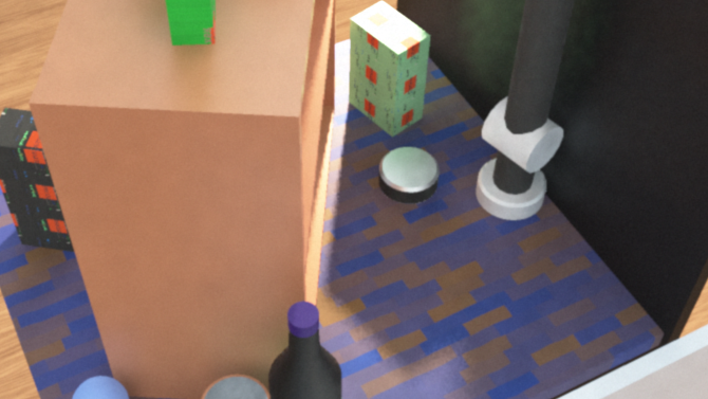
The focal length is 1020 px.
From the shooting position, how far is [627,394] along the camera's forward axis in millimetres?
1091

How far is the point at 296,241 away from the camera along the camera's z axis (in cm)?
98.5

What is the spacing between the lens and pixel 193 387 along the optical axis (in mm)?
1215

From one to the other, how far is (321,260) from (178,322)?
313 millimetres

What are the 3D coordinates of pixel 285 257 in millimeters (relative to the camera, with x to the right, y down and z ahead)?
(-67, 57, 1006)

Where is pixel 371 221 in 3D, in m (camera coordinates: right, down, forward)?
(0.024, 0.031, 1.423)

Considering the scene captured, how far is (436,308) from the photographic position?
1.332 metres

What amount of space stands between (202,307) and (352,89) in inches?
22.24

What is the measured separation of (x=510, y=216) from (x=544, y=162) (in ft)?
0.317

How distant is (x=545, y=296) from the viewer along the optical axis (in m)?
1.348

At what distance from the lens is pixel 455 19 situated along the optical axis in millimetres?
1515

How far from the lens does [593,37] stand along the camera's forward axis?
1.222 meters

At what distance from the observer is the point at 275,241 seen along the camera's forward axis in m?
0.987

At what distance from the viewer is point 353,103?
1.564 metres

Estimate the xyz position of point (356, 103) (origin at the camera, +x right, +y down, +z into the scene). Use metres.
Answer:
(0.004, -0.147, 1.557)
